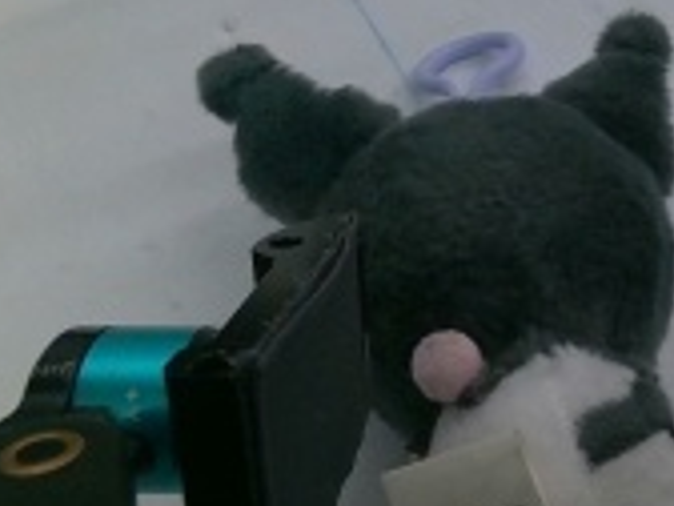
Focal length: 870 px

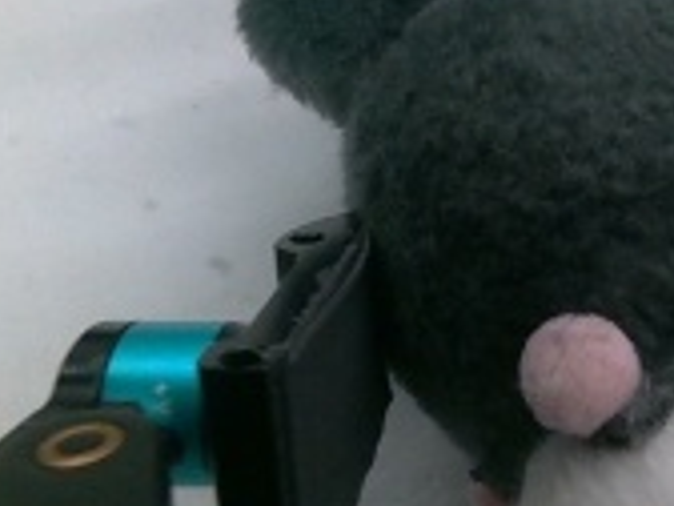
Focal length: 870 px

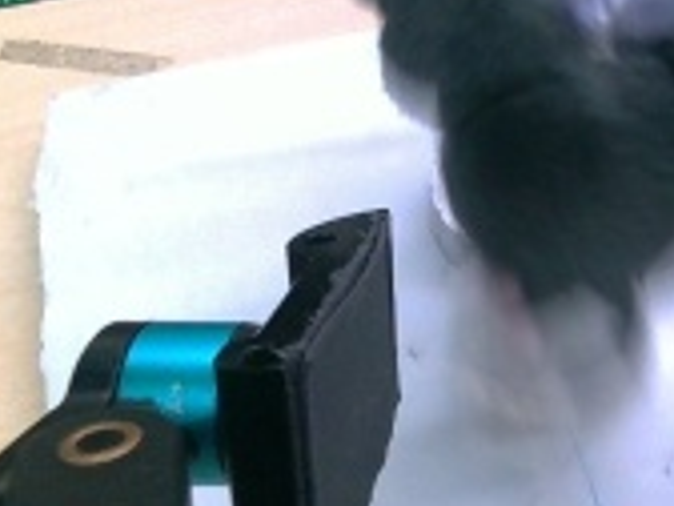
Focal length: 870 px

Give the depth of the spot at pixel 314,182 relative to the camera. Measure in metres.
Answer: 0.284
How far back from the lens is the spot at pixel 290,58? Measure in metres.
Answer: 0.320
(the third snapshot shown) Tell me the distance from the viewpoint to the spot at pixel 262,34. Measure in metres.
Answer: 0.351
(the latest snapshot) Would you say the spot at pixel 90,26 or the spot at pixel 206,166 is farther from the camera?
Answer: spot at pixel 90,26
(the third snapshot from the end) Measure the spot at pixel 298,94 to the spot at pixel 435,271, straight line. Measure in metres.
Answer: 0.052
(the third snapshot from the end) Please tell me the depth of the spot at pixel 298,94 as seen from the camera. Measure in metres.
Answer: 0.164
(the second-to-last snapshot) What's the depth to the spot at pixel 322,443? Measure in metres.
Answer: 0.077
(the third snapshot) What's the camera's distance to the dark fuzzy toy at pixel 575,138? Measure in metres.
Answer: 0.131
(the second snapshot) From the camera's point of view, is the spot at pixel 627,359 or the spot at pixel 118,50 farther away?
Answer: spot at pixel 118,50
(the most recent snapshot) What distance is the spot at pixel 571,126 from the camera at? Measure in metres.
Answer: 0.131
